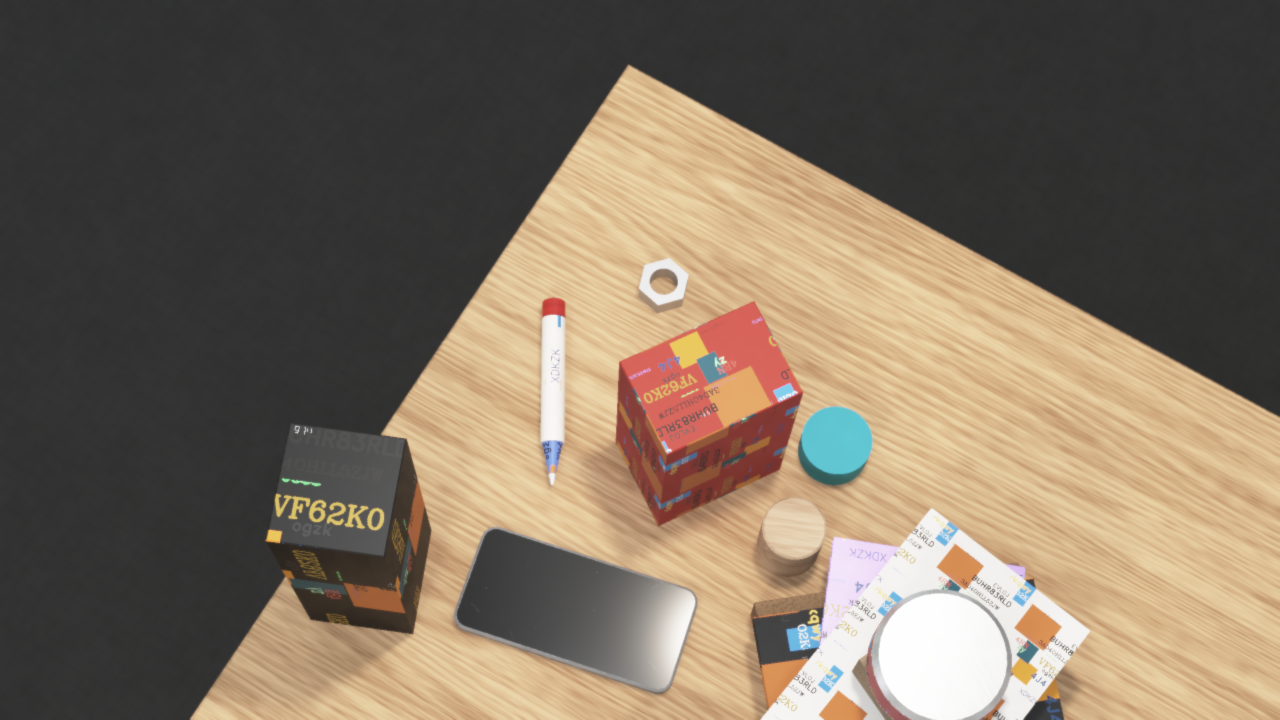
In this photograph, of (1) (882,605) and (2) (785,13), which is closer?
(1) (882,605)

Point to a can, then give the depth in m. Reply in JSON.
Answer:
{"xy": [939, 658], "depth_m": 1.249}

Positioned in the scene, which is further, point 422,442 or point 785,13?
point 785,13

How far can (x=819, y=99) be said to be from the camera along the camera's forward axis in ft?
7.929

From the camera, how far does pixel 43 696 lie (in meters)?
2.161

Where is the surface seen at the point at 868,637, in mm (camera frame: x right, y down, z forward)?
(146, 178, 1328)

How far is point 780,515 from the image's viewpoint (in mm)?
1387

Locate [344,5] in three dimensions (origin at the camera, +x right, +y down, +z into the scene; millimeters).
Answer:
(-348, -417, 2443)

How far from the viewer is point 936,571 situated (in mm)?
1344

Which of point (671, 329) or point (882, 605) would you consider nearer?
point (882, 605)

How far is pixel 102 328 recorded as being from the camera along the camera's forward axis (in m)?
2.300

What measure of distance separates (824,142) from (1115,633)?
3.543 feet

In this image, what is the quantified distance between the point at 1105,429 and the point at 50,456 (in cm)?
124.5

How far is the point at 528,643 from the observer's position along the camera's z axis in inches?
55.01

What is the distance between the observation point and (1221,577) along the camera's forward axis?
1.433m

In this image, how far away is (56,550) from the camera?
7.262ft

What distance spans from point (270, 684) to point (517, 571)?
181 millimetres

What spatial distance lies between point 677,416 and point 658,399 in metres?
0.016
